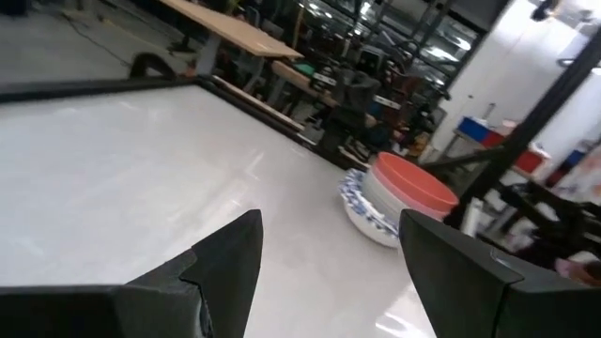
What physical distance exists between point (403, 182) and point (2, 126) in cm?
49.9

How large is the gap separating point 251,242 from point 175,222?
0.834 ft

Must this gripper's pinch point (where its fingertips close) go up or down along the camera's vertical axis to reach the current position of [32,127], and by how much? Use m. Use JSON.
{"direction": "up", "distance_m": 0.068}

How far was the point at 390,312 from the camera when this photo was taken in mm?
368

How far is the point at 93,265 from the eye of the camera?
22.9 cm

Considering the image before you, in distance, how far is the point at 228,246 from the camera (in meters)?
0.076

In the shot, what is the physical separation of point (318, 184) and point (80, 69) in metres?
2.215

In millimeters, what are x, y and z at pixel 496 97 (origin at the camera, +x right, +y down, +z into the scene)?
(2332, -902, 3637)

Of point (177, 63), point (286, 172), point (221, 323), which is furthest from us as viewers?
point (177, 63)

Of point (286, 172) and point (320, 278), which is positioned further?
point (286, 172)

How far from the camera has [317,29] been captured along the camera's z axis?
3811 millimetres

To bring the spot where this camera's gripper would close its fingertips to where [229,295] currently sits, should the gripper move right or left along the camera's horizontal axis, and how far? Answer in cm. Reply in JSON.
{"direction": "left", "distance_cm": 2.8}

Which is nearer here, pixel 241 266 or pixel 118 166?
pixel 241 266

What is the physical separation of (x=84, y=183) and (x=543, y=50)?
15.085 feet

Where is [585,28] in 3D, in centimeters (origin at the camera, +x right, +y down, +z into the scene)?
(313.9, -159.3, 335.1)

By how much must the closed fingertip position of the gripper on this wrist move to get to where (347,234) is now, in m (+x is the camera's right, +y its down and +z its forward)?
(0.061, 0.081, 0.379)

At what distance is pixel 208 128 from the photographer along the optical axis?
1.885 feet

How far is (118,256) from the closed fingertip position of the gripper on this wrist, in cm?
21.7

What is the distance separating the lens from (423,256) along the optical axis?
0.088 m

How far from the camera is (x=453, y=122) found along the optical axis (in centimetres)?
379.0

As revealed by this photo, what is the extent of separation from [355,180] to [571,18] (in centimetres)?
441.2

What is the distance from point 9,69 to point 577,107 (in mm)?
4771

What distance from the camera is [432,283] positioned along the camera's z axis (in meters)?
0.084

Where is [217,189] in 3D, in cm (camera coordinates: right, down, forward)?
(-11.7, 2.4, 41.3)

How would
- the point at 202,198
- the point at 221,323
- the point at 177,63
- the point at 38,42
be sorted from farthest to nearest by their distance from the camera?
the point at 177,63 > the point at 38,42 > the point at 202,198 > the point at 221,323

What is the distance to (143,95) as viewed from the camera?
0.546 meters

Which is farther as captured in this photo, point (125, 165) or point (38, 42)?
point (38, 42)
